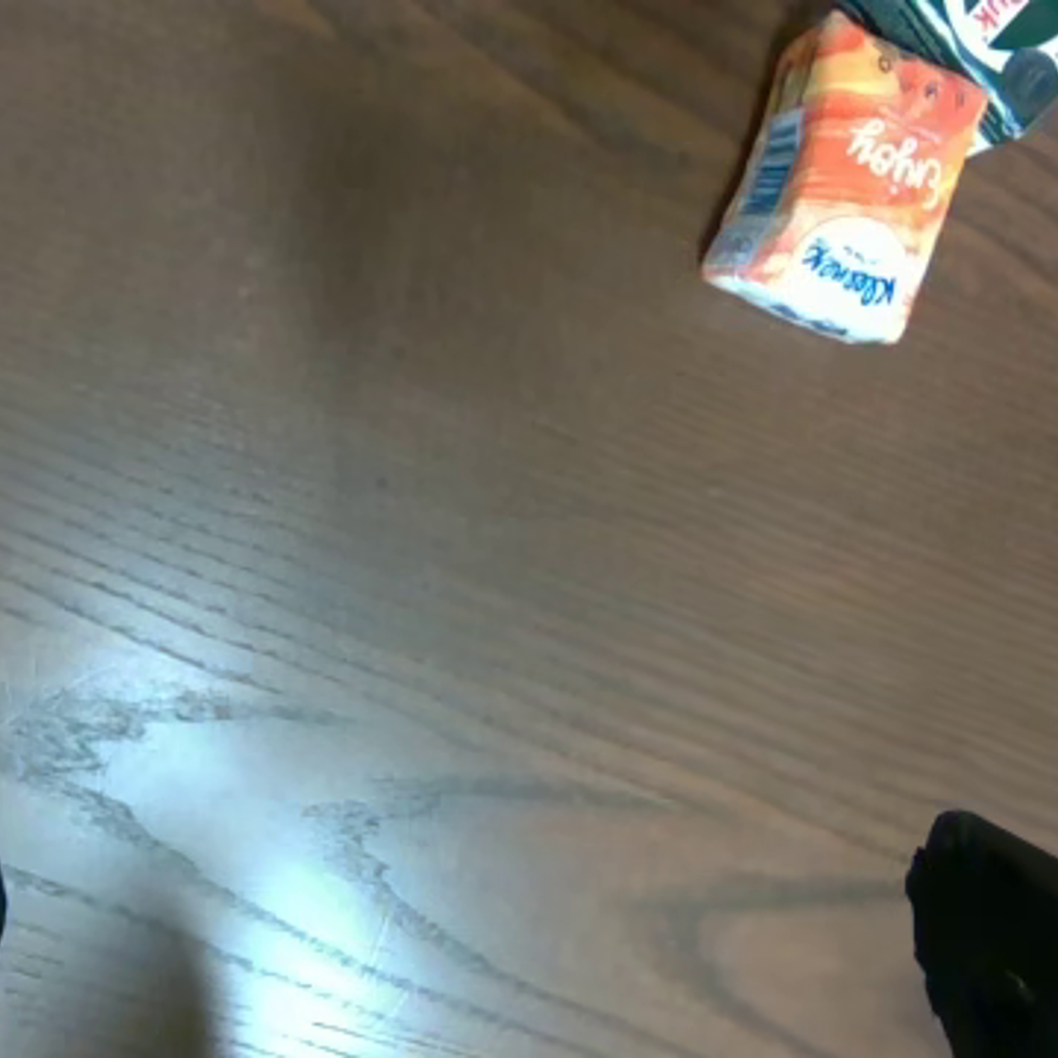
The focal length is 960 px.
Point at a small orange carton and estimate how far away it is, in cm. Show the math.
Pixel: (824, 248)
Endpoints: (755, 145), (945, 216)
Span in pixels = sqrt((945 - 755)**2 + (216 - 145)**2) = 203 px
Real span ~ 5.4 cm
Distance from the camera = focal length * real span / span in pixels = 960 * 5.4 / 203 = 25.5 cm
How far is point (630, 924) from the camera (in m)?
0.31
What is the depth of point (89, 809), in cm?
27.5
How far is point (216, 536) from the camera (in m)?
0.27
